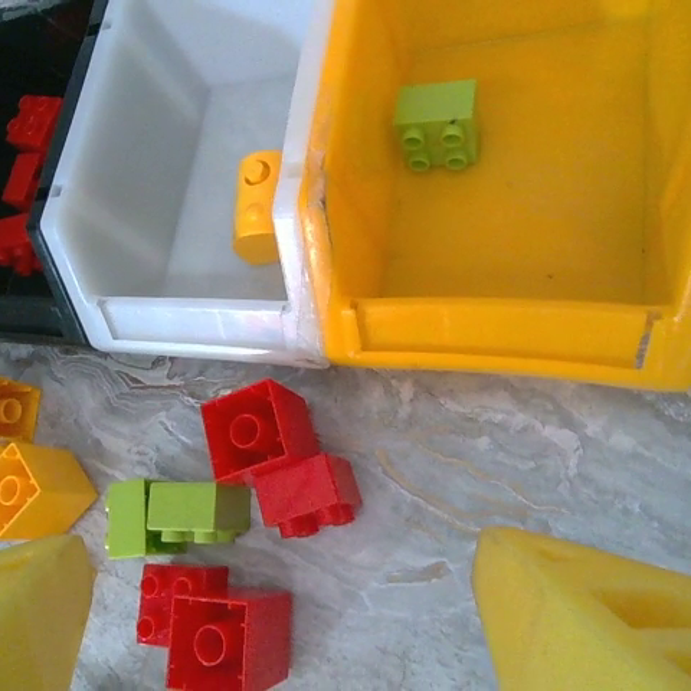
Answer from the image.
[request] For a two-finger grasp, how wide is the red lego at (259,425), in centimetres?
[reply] It measures about 3.2 centimetres.
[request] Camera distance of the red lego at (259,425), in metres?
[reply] Roughly 0.213 metres from the viewpoint.
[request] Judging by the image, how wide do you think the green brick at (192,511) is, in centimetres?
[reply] Maybe 2.3 centimetres.
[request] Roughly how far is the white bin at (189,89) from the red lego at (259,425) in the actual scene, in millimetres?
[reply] approx 205 millimetres
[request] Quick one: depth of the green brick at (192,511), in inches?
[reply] About 8.8 inches from the camera.
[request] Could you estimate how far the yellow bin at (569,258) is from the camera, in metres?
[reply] Estimated at 0.220 metres.
